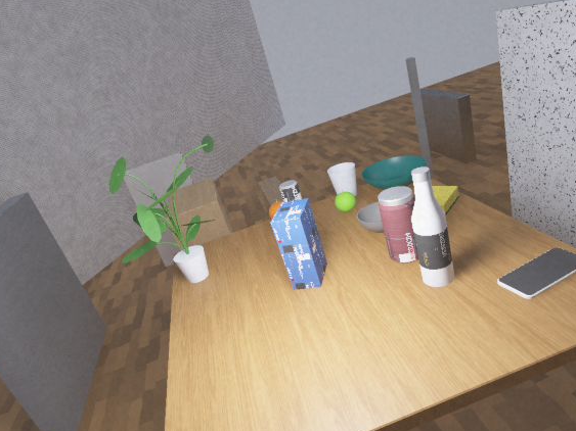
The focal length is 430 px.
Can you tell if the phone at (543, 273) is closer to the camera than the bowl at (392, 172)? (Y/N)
Y
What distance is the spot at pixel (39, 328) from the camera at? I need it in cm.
178.7
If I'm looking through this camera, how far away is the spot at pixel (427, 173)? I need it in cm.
74.8
